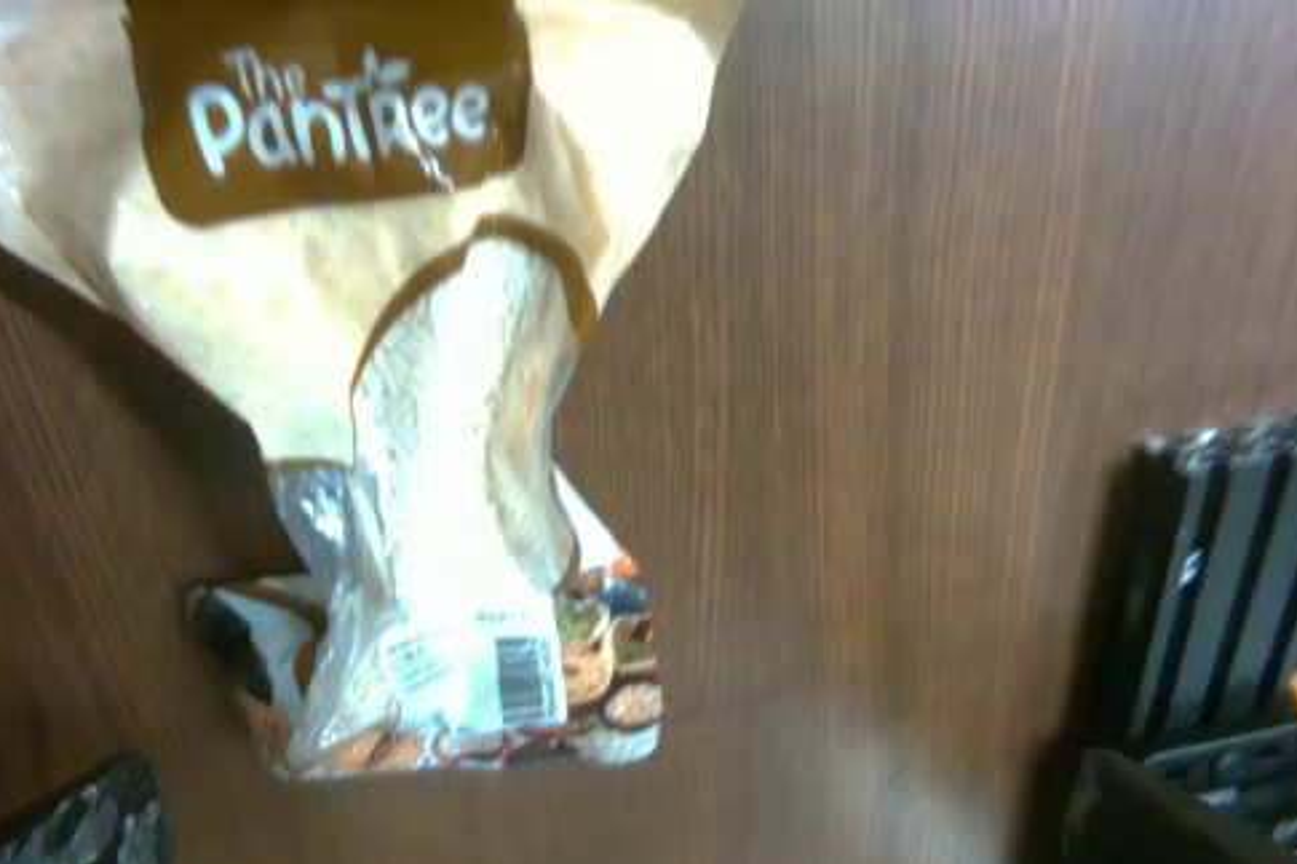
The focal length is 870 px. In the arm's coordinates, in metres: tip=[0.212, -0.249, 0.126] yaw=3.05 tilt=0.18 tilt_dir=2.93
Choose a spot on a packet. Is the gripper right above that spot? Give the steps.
Packet: at (343, 185)
Spot straight below the gripper: (534, 415)
Offset right in the picture: about -0.033 m
Offset up in the picture: about 0.052 m
Picture right, in the arm's axes = (cos(yaw), sin(yaw)) = (cos(3.05), sin(3.05)) = (-0.996, 0.091)
Picture up, in the arm's axes = (-sin(yaw), cos(yaw)) = (-0.091, -0.996)
Move = offset right * picture right + offset up * picture up = -0.033 * (-0.996, 0.091) + 0.052 * (-0.091, -0.996) = (0.028, -0.055) m
New position = tip + move = (0.212, -0.249) + (0.028, -0.055) = (0.240, -0.304) m
Length of the move = sqrt(0.028^2 + (-0.055)^2) = 0.062 m
Lined up (within 0.02 m)? 0.062 >= 0.02, so no
